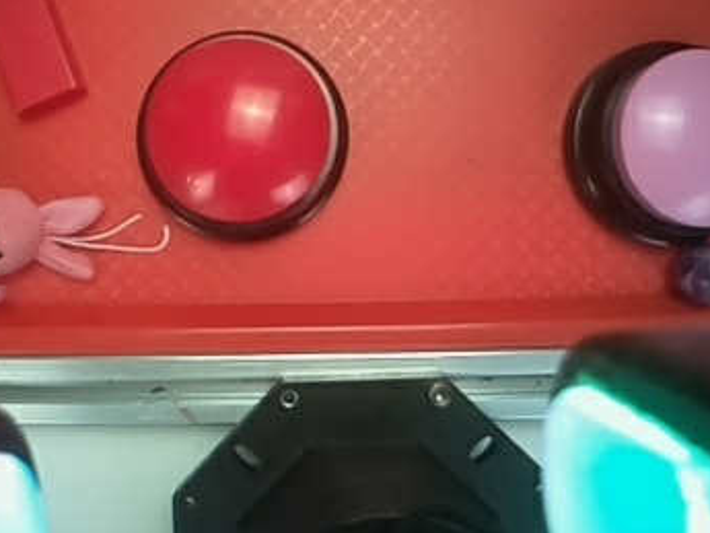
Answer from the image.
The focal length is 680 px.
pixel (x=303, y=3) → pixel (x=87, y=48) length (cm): 9
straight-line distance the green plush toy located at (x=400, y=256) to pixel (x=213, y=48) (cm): no green plush toy in view
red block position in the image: (x=13, y=7)
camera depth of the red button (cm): 25
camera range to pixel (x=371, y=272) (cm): 29
